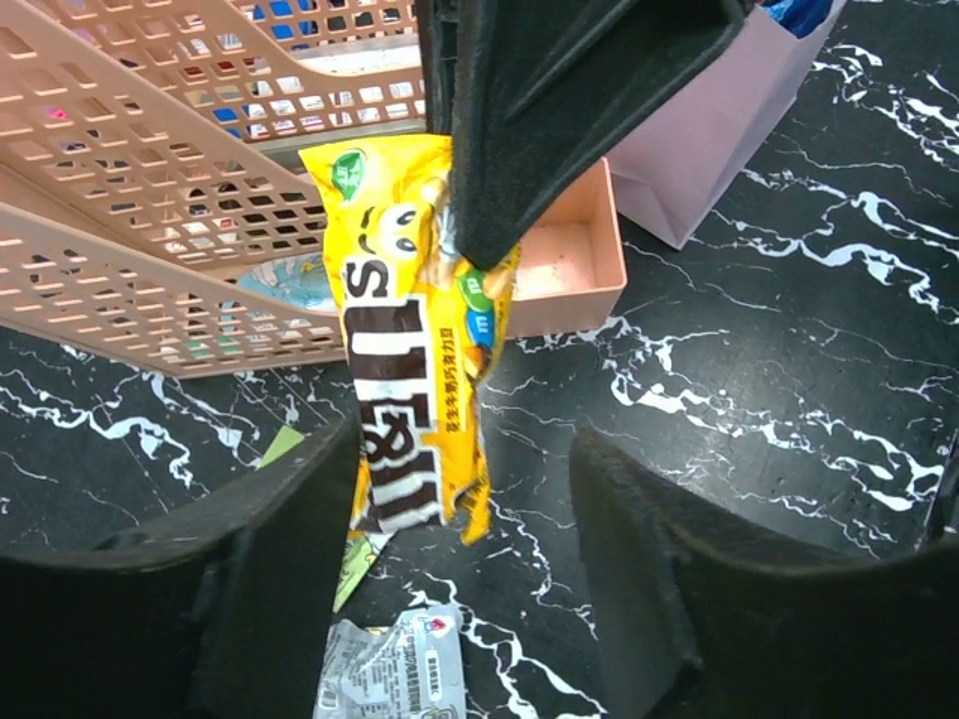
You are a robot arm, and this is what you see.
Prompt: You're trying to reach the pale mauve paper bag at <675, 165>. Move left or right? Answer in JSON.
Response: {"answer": "right"}

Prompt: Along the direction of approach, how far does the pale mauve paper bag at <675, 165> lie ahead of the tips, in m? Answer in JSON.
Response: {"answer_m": 0.231}

